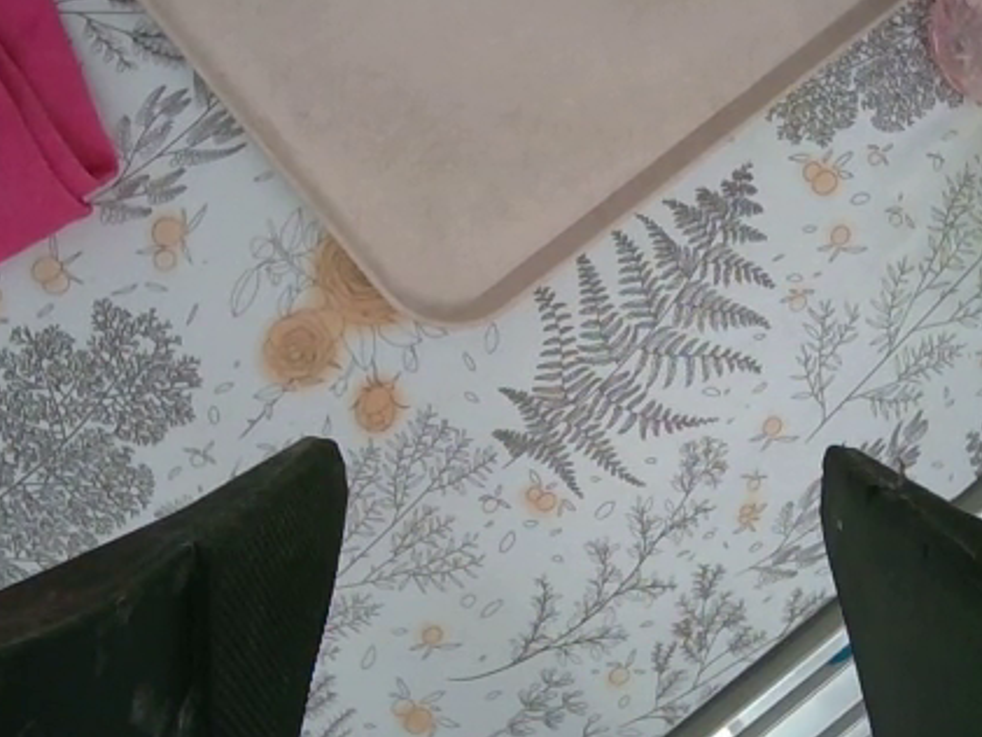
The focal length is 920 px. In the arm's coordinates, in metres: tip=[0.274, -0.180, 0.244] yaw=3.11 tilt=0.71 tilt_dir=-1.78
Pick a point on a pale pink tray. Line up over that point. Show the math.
Pale pink tray: pixel (484, 8)
Going straight down, the gripper lands at: (502, 302)
Offset right in the image ≈ -0.006 m
Offset up in the image ≈ 0.114 m
Image right, in the arm's axes = (cos(yaw), sin(yaw)) = (cos(3.11), sin(3.11)) = (-1.000, 0.032)
Image up, in the arm's axes = (-sin(yaw), cos(yaw)) = (-0.032, -1.000)
Move = offset right · image right + offset up · image up = -0.006 · (-1.000, 0.032) + 0.114 · (-0.032, -1.000) = (0.002, -0.114) m
New position = tip + move = (0.274, -0.180) + (0.002, -0.114) = (0.276, -0.294) m
Length of the move = √(0.002² + (-0.114)²) = 0.114 m
Lined up before moving (within 0.02 m)? 0.114 ≥ 0.02, so no
